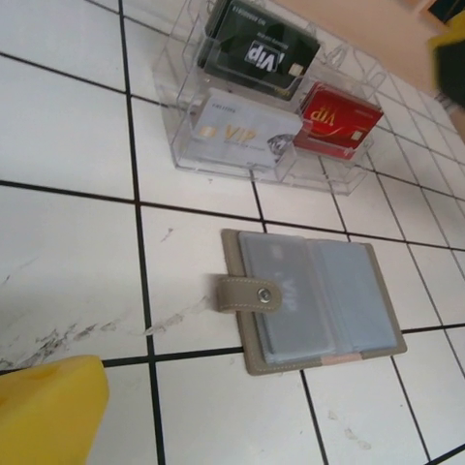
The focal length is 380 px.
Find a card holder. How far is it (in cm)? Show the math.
Pixel: (352, 326)
Opposite edges: (298, 238), (318, 365)
Size in pixels = √((318 − 298)² + (365 − 238)²) = 129 px
Actual size ≈ 10.0 cm
Depth = focal length × actual size / size in pixels = 380 × 10.0 / 129 = 29.5 cm
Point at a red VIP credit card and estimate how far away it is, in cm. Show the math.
Pixel: (341, 118)
Opposite edges: (327, 143), (349, 94)
Size in pixels = √((349 − 327)² + (143 − 94)²) = 54 px
Actual size ≈ 4.8 cm
Depth = focal length × actual size / size in pixels = 380 × 4.8 / 54 = 33.8 cm
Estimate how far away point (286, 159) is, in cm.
32.8
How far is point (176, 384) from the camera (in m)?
0.20
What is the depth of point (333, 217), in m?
0.37
